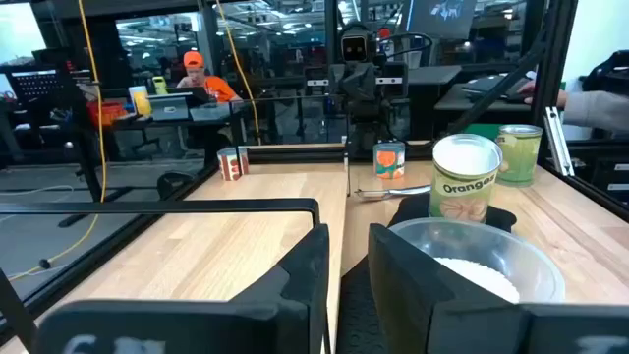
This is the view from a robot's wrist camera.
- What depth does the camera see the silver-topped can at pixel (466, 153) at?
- 33.7 centimeters
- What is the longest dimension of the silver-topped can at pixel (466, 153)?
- 9.7 centimeters
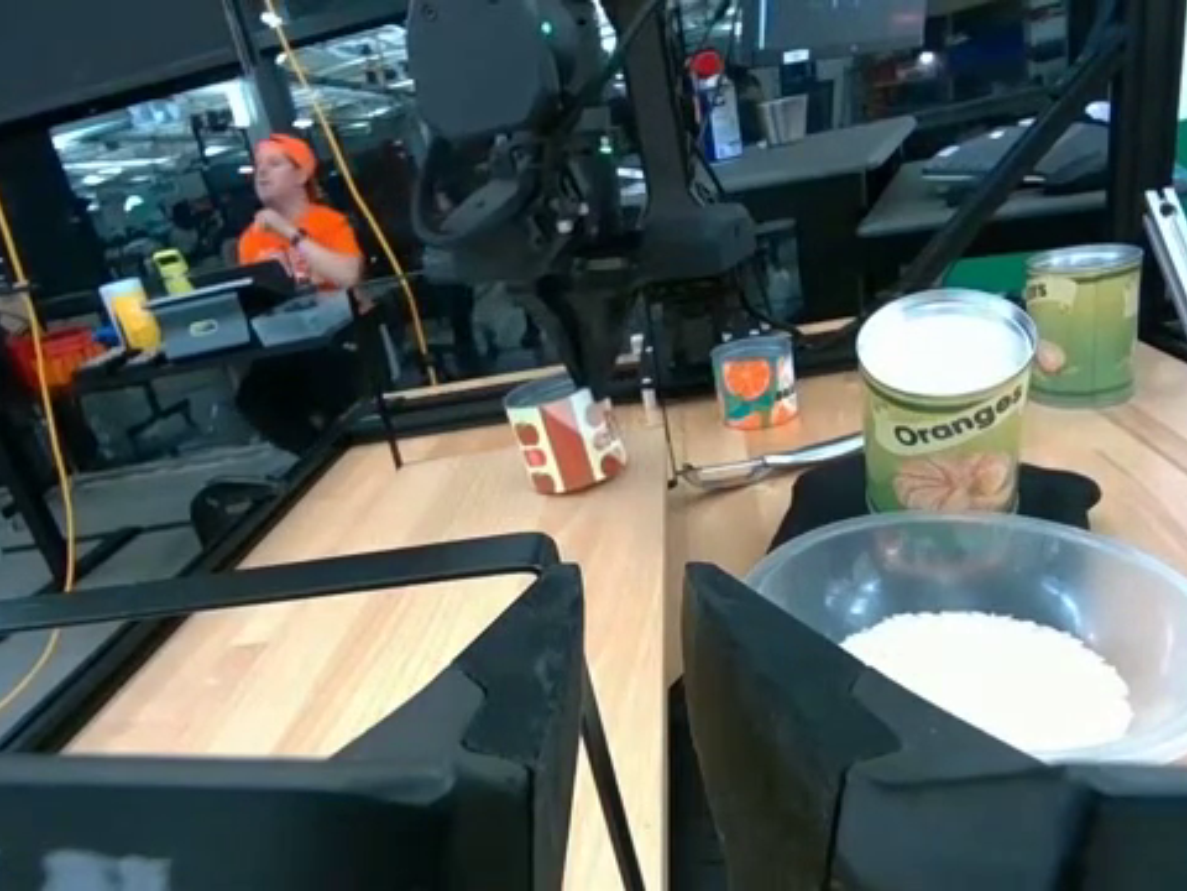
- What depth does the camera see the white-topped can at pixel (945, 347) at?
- 32.8 centimeters
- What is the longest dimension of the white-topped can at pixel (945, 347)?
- 9.6 centimeters
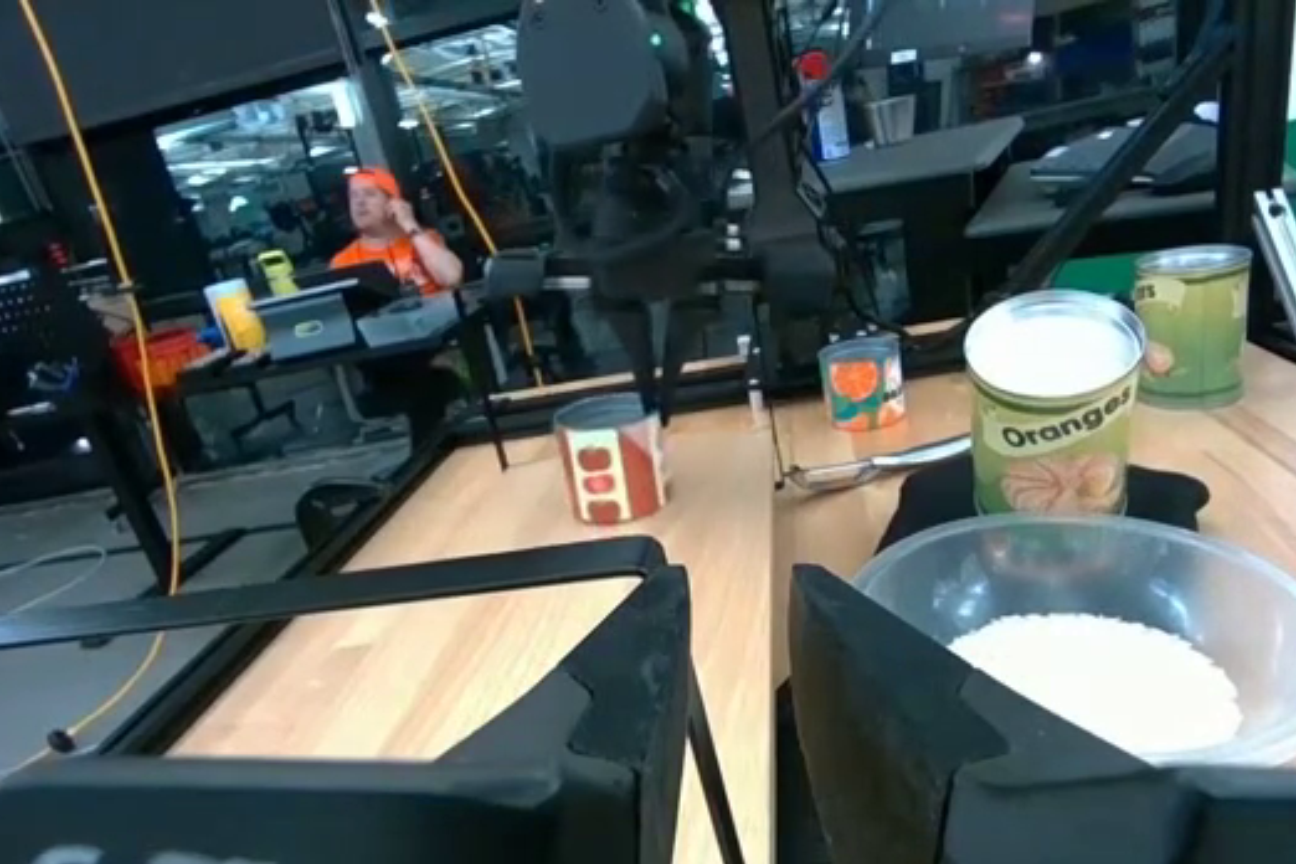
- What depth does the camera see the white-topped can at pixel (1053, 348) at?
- 32.8 centimeters
